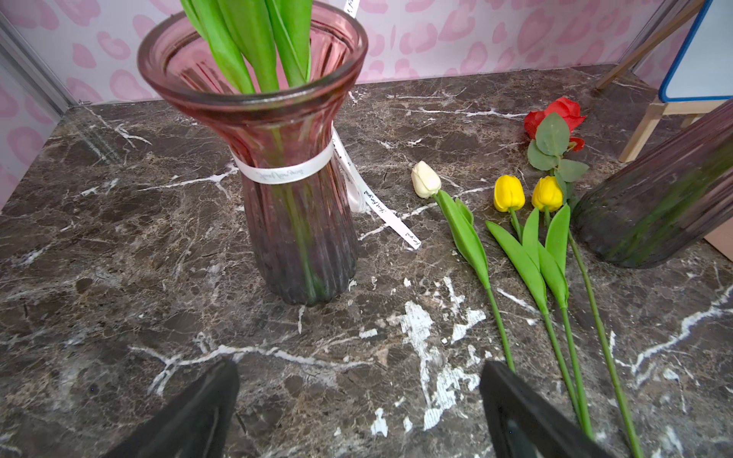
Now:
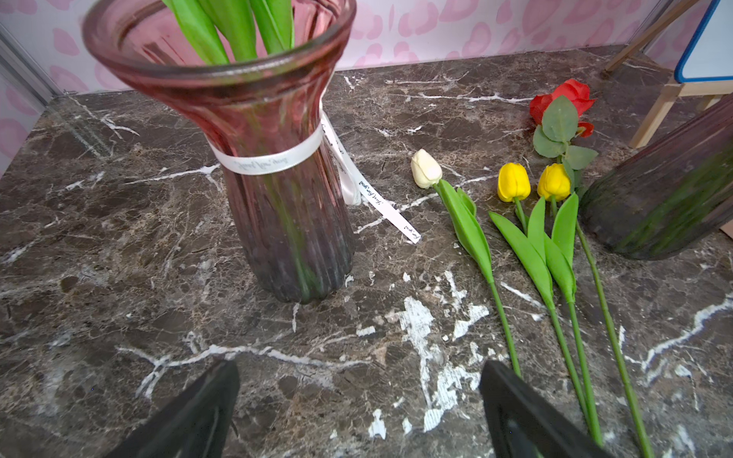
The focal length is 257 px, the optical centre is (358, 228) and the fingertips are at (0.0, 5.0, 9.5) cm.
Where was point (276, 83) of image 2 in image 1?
[300, 109]
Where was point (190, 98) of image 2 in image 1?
[227, 119]
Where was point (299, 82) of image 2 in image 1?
[319, 107]
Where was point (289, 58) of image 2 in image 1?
[312, 88]
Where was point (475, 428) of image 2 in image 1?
[473, 427]
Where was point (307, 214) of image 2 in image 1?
[317, 221]
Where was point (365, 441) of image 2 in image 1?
[368, 439]
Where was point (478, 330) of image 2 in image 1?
[476, 334]
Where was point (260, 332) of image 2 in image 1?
[267, 333]
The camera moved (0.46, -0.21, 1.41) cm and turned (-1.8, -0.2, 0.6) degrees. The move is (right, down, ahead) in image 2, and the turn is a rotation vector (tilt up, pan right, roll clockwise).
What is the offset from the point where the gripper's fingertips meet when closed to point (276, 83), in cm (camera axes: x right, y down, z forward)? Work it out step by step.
Same point in image 1: (300, 109)
Lens distortion: small
Corrected for the turn = (300, 109) rotated by (1.8, 0.2, -0.6) degrees = (299, 100)
Disparity in x = 299 − 276 = 23 px
Pixels from centre = 299 − 358 = -59 px
Depth = (focal length × move right − pixels from centre × move ahead) / disparity = (257 × 0.46 − (-59) × 1.41) / 23 = (118.22 − (-83.19)) / 23 = 201.41 / 23 = 8.8 cm
Right of the camera ≈ -2.8 cm
Down from the camera ≈ -4.6 cm
From the fingertips = (right, down, depth) − fingertips = (-2.8, -4.6, 8.8) − (0.0, 5.0, 9.5) = (-2.8, -9.6, -0.7) cm
Would closing now pinch that exact spot? no
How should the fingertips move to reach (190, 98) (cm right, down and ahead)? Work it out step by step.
Same point in image 1: (227, 119)
Lens distortion: small
Corrected for the turn = (227, 119) rotated by (1.8, 0.2, -0.6) degrees = (225, 111)
Disparity in x = 225 − 190 = 35 px
Pixels from centre = 225 − 358 = -133 px
Depth = (focal length × move right − pixels from centre × move ahead) / disparity = (257 × 0.46 − (-133) × 1.41) / 35 = (118.22 − (-187.53)) / 35 = 305.75 / 35 = 8.7 cm
Right of the camera ≈ -5.7 cm
Down from the camera ≈ -4.2 cm
From the fingertips = (right, down, depth) − fingertips = (-5.7, -4.2, 8.7) − (0.0, 5.0, 9.5) = (-5.7, -9.2, -0.8) cm
Would closing now pinch that exact spot? no
